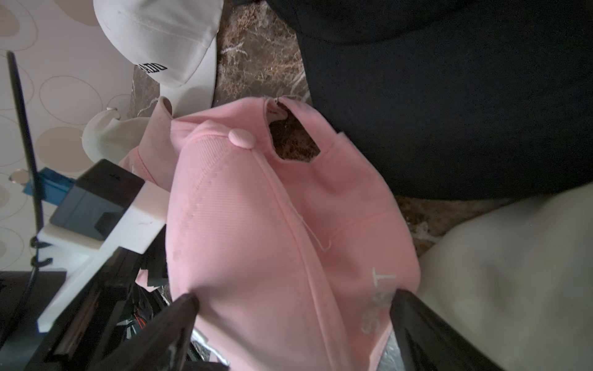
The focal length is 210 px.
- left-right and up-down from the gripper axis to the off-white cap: 14.3 cm to the left and 12.4 cm up.
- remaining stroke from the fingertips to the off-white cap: 19.7 cm.
